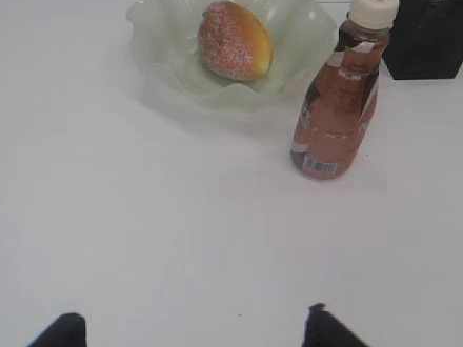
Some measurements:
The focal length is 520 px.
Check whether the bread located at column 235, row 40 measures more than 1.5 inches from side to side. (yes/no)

yes

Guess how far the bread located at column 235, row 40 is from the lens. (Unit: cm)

50.3 centimetres

